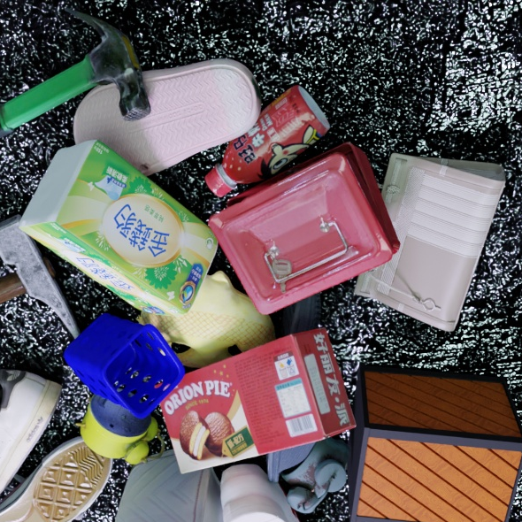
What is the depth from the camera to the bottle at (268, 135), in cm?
85.4
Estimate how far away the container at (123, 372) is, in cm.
95.6
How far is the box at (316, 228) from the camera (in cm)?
84.8
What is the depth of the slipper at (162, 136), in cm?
85.4
